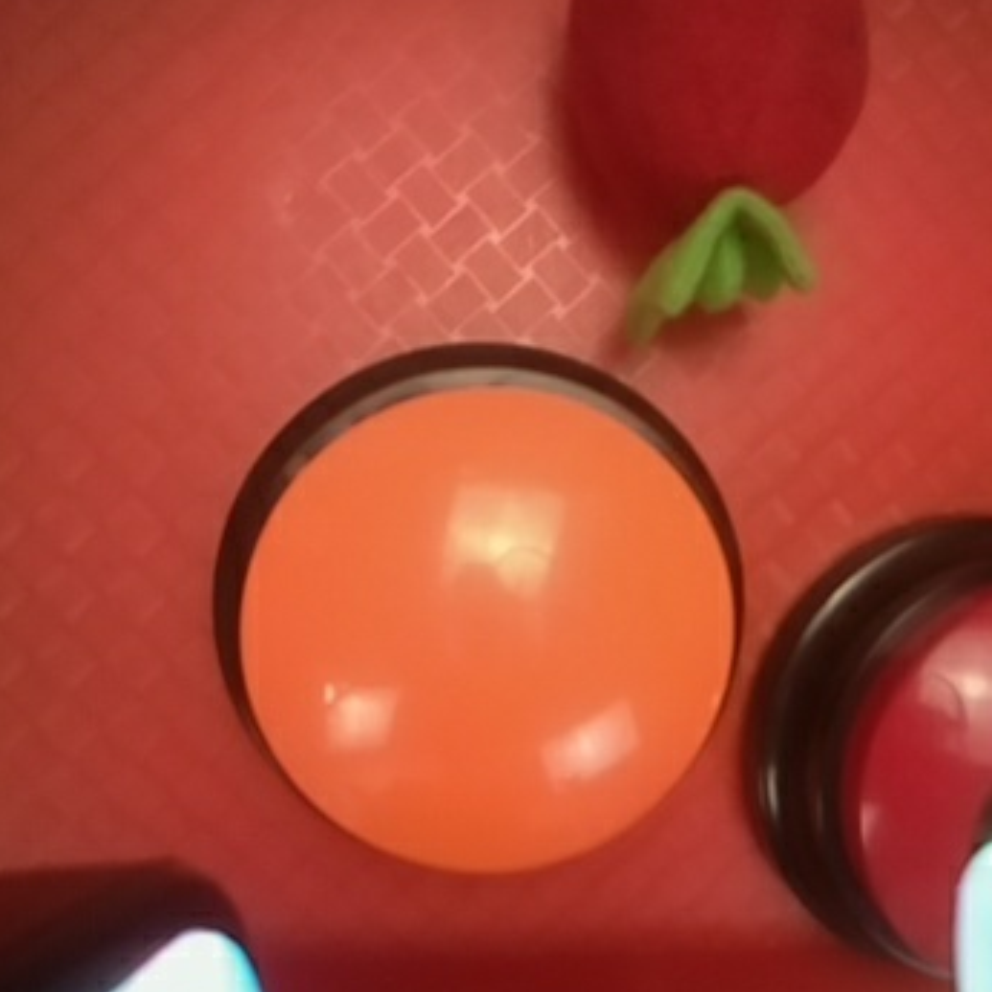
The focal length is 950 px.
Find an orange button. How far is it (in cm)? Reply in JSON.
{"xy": [487, 634], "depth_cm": 13.4}
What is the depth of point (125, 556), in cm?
15.6
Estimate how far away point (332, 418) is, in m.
0.140
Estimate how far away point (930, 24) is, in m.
0.172
